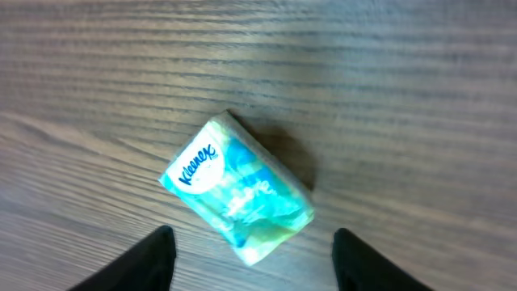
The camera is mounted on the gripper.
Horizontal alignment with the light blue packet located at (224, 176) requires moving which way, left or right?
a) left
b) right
a
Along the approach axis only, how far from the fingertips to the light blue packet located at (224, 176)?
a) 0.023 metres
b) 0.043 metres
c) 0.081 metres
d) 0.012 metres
b
